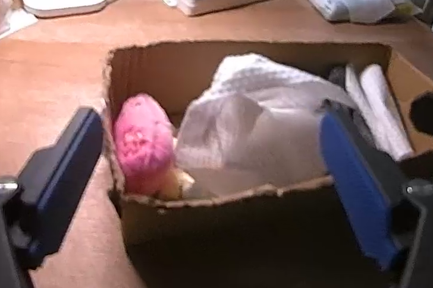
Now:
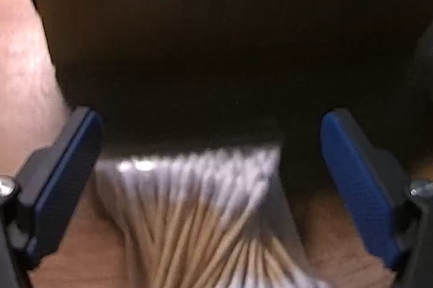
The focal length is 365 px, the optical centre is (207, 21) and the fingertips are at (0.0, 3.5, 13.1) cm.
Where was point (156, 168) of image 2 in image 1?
out of view
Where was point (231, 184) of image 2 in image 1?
out of view
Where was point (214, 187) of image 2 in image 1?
out of view
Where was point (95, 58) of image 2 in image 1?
[162, 237]
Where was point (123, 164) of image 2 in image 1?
out of view
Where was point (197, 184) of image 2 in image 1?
out of view
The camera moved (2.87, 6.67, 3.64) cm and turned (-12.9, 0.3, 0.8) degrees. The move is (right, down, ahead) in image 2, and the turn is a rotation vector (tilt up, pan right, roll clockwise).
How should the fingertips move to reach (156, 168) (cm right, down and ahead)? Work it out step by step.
Same point in image 1: out of view, so can't triangulate
Estimated depth: about 11.9 cm
Right of the camera: about -1.8 cm
Down from the camera: about 5.2 cm
Offset = (right, down, depth) - fingertips = (-1.8, 5.2, 11.9) - (0.0, 3.5, 13.1) = (-1.8, 1.7, -1.2) cm
If I closed now, would that point be between the fingertips? maybe
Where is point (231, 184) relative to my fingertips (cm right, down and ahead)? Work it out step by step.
Same point in image 1: out of view, so can't triangulate
Estimated depth: about 11.7 cm
Right of the camera: about 0.8 cm
Down from the camera: about 5.7 cm
Offset = (right, down, depth) - fingertips = (0.8, 5.7, 11.7) - (0.0, 3.5, 13.1) = (0.8, 2.2, -1.4) cm
If I closed now, would that point be between the fingertips? maybe
